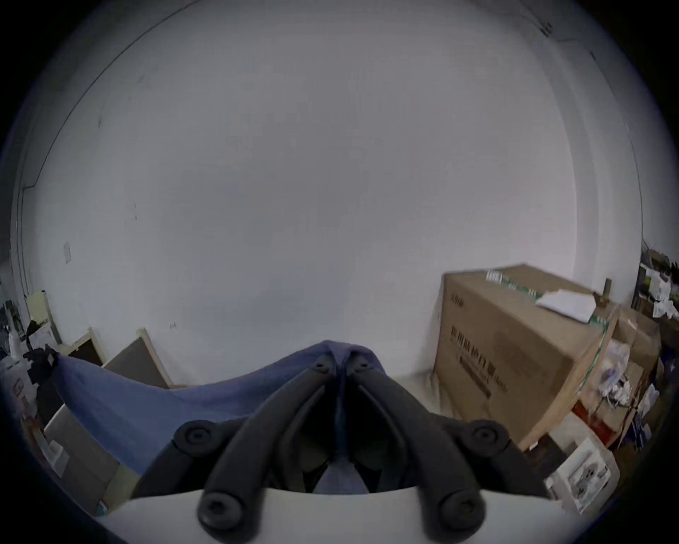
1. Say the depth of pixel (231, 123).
About 21.1 in from the camera.
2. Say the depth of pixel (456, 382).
About 24.6 in from the camera.
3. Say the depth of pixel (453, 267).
About 29.5 in from the camera.
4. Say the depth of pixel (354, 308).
About 29.9 in from the camera.
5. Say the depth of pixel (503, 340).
About 15.7 in from the camera.
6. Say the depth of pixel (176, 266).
About 25.7 in from the camera.
